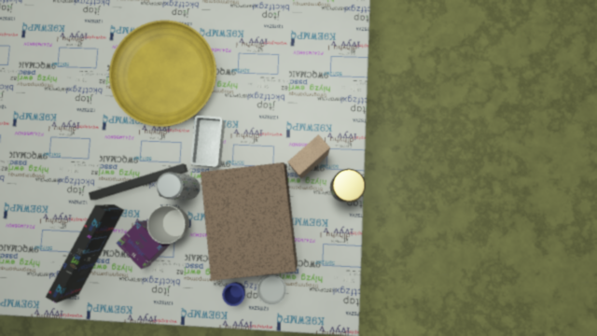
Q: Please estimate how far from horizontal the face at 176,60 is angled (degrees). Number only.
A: 0
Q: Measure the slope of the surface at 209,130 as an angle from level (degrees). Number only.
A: 0
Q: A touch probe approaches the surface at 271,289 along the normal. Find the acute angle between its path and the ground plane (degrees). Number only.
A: 90
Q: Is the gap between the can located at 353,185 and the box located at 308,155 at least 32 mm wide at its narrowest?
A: yes
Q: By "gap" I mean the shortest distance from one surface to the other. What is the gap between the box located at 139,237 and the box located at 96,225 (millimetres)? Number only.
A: 37
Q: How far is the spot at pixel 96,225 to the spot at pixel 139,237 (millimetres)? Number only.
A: 88
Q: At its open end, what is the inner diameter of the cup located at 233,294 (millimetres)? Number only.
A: 39
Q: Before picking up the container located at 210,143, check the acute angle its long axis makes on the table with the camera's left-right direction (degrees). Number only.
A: 85
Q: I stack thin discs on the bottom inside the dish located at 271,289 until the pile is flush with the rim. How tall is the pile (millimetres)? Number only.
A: 12
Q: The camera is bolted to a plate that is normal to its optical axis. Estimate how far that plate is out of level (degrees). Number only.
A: 5
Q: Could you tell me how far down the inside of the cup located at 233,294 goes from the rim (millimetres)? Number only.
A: 41
